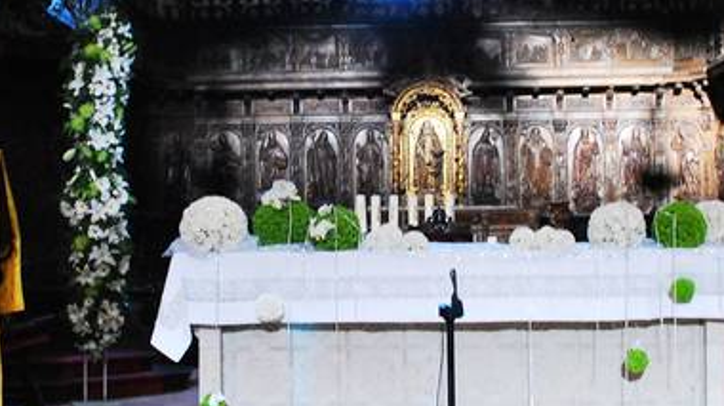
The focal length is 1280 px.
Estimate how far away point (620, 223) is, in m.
5.957
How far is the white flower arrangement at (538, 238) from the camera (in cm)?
575.4
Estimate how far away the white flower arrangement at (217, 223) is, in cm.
577.7
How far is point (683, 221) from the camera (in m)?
5.730
